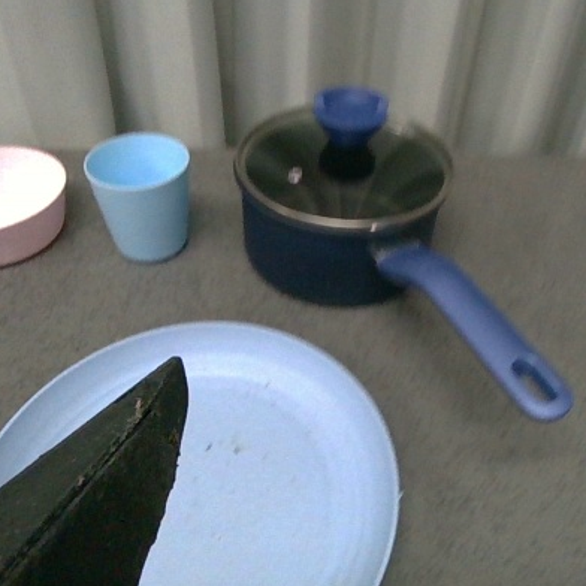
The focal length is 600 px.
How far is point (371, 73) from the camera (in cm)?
68.1
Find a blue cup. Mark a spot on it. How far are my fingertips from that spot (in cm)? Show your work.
Where the fingertips would meet: at (419, 374), depth ~ 10.0 cm
Blue cup: at (138, 172), depth ~ 49.7 cm
Forward = object depth - fingertip depth = 49.7 - 10.0 = 39.7 cm
Right of the fingertips ~ -20.4 cm
Down from the fingertips ~ -7.9 cm
Distance = sqrt(forward**2 + right**2 + down**2) = sqrt(39.7**2 + (-20.4)**2 + (-7.9)**2) = 45.3 cm
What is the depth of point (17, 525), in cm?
6.4
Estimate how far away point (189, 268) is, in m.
0.492
